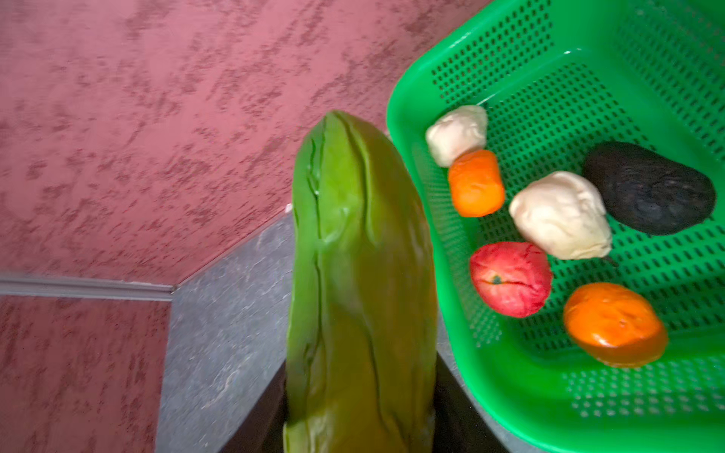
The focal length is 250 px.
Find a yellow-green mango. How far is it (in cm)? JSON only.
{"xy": [361, 275], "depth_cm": 7.0}
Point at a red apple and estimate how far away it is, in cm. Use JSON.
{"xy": [510, 278], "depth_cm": 22.8}
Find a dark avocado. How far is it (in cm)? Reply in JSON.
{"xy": [647, 188], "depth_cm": 20.2}
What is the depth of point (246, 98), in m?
0.347
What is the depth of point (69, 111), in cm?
30.7
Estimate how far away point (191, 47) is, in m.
0.282
